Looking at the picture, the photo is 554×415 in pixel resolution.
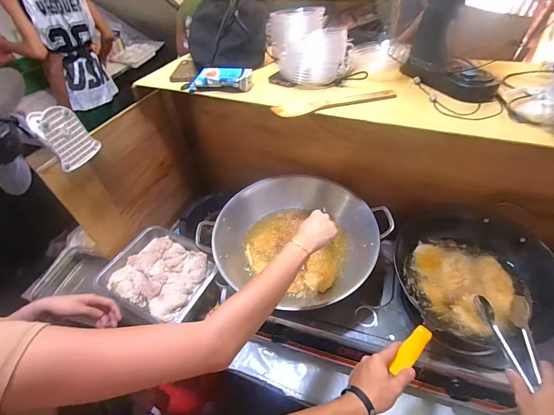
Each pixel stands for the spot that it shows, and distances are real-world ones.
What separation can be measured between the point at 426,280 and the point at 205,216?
75.1 cm

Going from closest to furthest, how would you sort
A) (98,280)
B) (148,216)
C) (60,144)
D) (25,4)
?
(60,144) → (98,280) → (148,216) → (25,4)

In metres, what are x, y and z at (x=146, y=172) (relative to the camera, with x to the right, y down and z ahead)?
(-0.416, -0.112, 0.920)

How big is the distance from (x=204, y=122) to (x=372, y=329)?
31.42 inches

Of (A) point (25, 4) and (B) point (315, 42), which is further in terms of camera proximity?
(A) point (25, 4)

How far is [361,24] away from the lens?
2.066 meters

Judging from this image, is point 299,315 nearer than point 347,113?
No

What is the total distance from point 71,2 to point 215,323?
1.652 m

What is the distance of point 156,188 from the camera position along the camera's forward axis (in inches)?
38.97

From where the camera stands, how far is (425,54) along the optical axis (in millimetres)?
715

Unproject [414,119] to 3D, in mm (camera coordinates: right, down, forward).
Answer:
(282, -181, 594)

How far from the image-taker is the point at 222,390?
1143 mm

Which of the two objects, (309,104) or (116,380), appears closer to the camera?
(116,380)

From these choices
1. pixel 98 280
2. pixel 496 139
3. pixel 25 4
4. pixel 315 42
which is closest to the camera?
pixel 496 139

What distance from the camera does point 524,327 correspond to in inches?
23.04

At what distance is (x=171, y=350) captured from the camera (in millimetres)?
358

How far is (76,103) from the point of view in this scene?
4.870 ft

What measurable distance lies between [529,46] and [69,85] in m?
2.879

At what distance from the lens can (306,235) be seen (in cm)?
54.3

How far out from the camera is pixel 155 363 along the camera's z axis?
13.70 inches

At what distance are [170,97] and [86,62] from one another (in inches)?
37.38

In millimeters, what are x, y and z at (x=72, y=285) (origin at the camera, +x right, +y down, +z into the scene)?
(-789, 302, 1120)

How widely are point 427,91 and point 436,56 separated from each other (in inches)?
3.48
